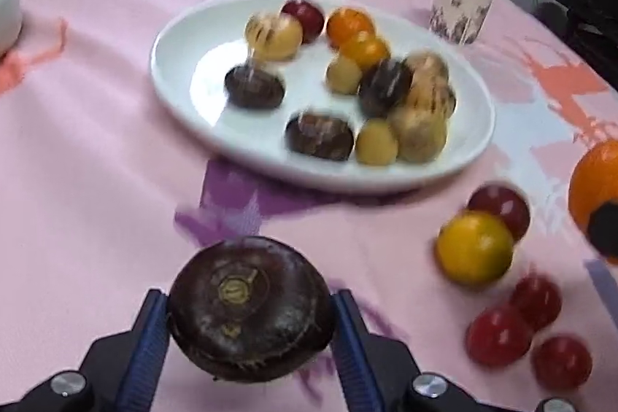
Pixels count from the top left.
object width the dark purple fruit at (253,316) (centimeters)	3.9
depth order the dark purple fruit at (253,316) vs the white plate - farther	white plate
